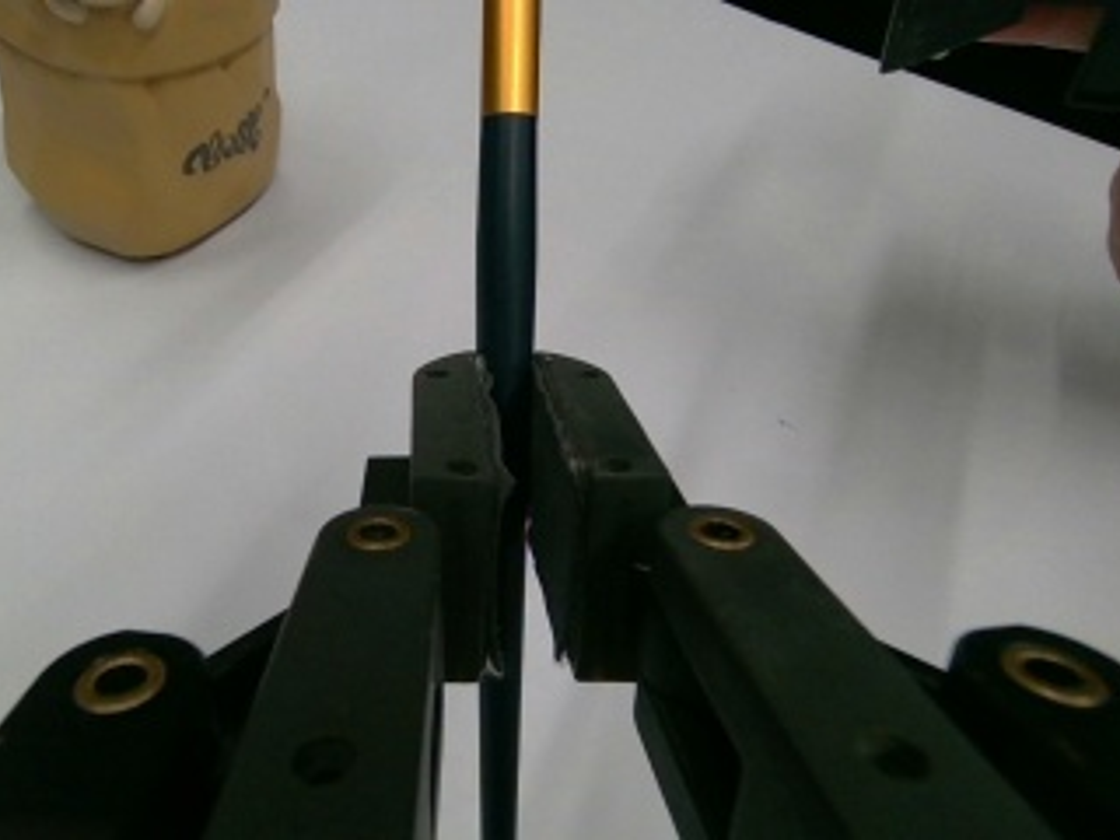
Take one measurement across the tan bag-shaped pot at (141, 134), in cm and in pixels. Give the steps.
Real span: about 7.7 cm
Edge pixels: (5, 129), (278, 129)
Apparent span = 278 - 5 = 273 px
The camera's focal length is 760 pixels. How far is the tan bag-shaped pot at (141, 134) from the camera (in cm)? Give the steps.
Depth = focal length * real span / apparent span = 760 * 7.7 / 273 = 21.4 cm
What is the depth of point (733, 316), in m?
0.267
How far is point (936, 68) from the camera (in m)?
0.418
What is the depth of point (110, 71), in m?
0.188
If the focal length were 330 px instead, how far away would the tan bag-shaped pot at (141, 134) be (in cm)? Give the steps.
Depth = focal length * real span / apparent span = 330 * 7.7 / 273 = 9.3 cm
